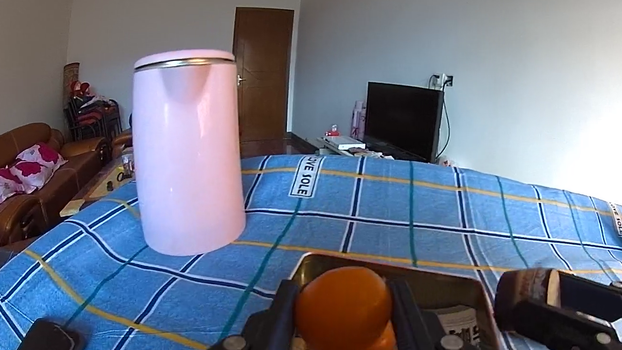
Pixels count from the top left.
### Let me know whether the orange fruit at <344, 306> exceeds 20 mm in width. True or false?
true

